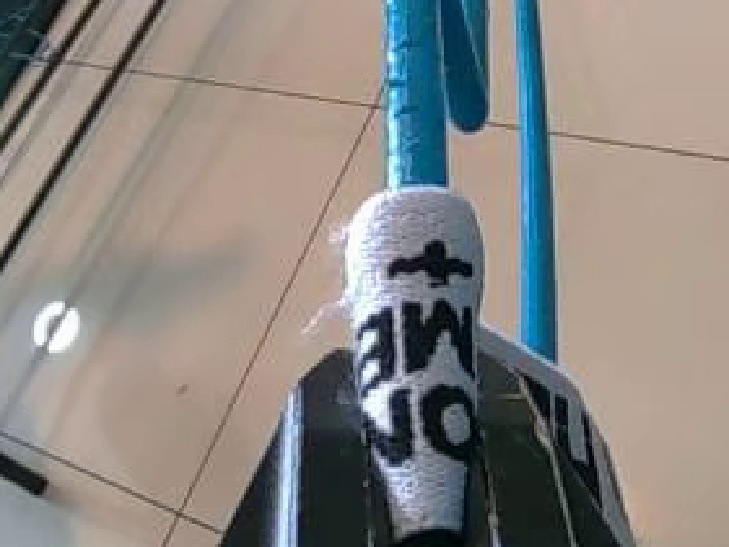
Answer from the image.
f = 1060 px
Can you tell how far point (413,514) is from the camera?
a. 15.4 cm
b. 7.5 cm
b.
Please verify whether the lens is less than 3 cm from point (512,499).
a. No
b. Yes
a.
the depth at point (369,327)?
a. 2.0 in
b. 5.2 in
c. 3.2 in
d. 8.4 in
c.
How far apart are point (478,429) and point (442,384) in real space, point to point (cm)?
0.4 cm
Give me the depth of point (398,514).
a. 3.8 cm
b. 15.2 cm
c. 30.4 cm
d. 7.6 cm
d.
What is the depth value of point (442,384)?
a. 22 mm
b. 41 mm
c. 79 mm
c.
